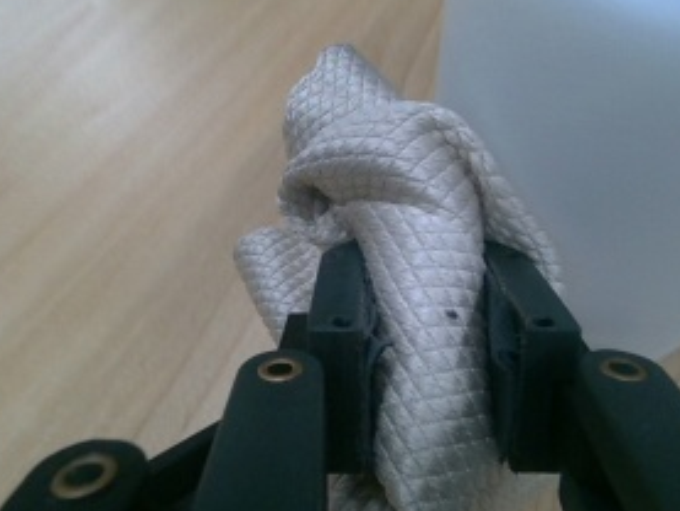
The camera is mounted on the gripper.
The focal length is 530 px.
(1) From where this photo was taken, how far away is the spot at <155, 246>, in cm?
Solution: Roughly 19.3 centimetres from the viewpoint.
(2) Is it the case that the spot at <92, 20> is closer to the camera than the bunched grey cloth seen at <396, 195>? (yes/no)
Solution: no
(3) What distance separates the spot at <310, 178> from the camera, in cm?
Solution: Looks like 10.6 centimetres.
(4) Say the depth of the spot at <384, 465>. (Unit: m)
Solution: About 0.080 metres from the camera.
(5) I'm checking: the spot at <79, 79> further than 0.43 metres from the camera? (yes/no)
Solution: no
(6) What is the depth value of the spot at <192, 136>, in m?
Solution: 0.220 metres from the camera.
